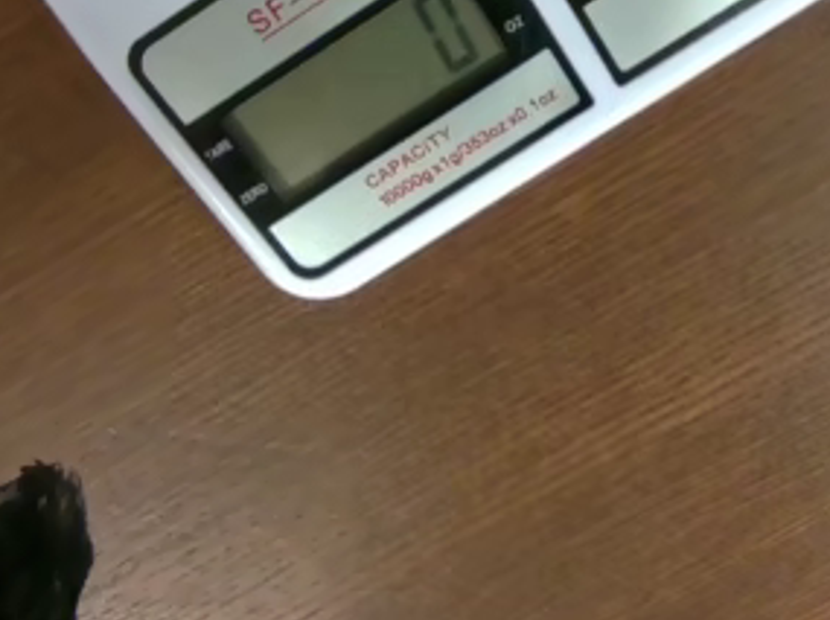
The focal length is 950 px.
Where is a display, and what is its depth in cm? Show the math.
Location: (423, 50)
Edges: (257, 158), (481, 11)
Apparent span = √((481 − 257)² + (158 − 11)²) = 268 px
Actual span ≈ 5.1 cm
Distance = focal length × actual span / apparent span = 950 × 5.1 / 268 = 18.1 cm
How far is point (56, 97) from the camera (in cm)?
19.4
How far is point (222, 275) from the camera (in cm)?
20.5
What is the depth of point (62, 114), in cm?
19.5
